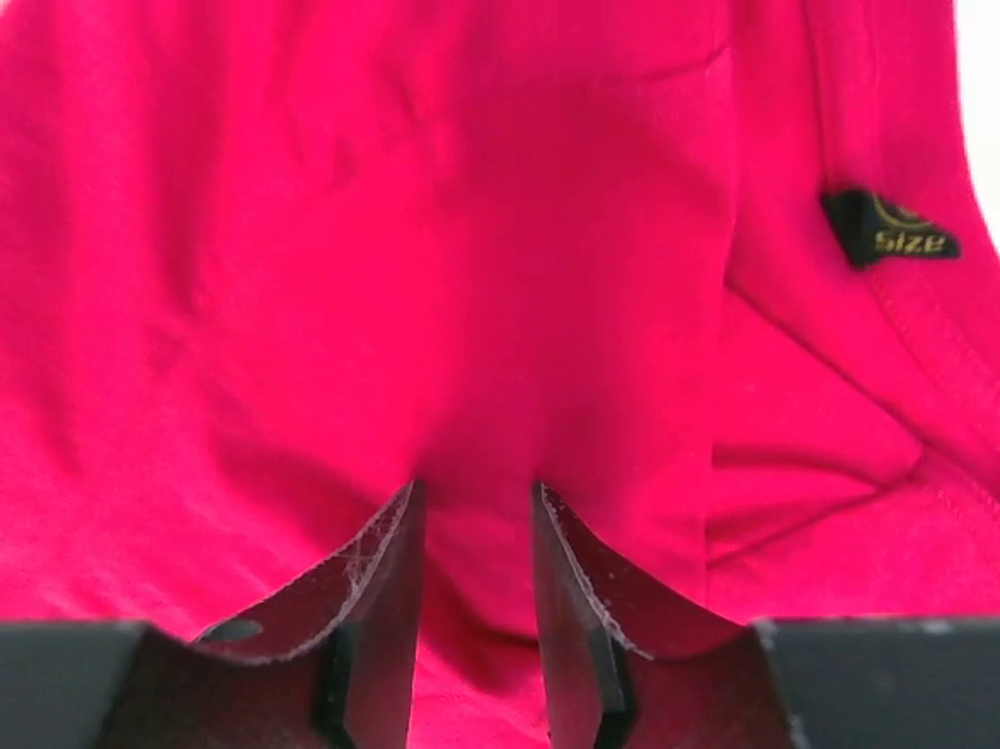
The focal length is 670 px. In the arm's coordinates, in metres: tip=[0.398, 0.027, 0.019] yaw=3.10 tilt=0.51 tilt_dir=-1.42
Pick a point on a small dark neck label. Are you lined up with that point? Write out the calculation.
Small dark neck label: pixel (874, 228)
Where the gripper would land: (477, 496)
Gap right in the image ≈ 0.074 m
Gap up in the image ≈ 0.060 m
Image right, in the arm's axes = (cos(yaw), sin(yaw)) = (cos(3.10), sin(3.10)) = (-0.999, 0.042)
Image up, in the arm's axes = (-sin(yaw), cos(yaw)) = (-0.042, -0.999)
Move = gap right * image right + gap up * image up = 0.074 * (-0.999, 0.042) + 0.060 * (-0.042, -0.999) = (-0.076, -0.057) m
Goal = tip + move = (0.398, 0.027) + (-0.076, -0.057) = (0.322, -0.030) m
Distance to move = sqrt((-0.076)^2 + (-0.057)^2) = 0.095 m
Lined up (within 0.02 m)? 0.095 >= 0.02, so no
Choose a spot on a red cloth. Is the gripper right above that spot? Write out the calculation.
Red cloth: pixel (288, 256)
Where the gripper would land: (477, 496)
Gap right in the image ≈ -0.038 m
Gap up in the image ≈ 0.053 m
Image right, in the arm's axes = (cos(yaw), sin(yaw)) = (cos(3.10), sin(3.10)) = (-0.999, 0.042)
Image up, in the arm's axes = (-sin(yaw), cos(yaw)) = (-0.042, -0.999)
Move = gap right * image right + gap up * image up = -0.038 * (-0.999, 0.042) + 0.053 * (-0.042, -0.999) = (0.036, -0.055) m
Goal = tip + move = (0.398, 0.027) + (0.036, -0.055) = (0.434, -0.028) m
Distance to move = sqrt(0.036^2 + (-0.055)^2) = 0.066 m
Lined up (within 0.02 m)? 0.066 >= 0.02, so no
